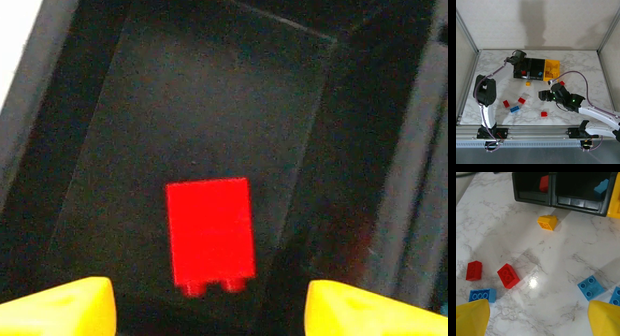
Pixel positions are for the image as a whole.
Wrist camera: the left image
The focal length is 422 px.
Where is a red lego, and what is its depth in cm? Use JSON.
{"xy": [209, 234], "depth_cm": 16.0}
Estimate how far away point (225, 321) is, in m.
0.191
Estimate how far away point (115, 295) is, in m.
0.183
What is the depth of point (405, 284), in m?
0.122
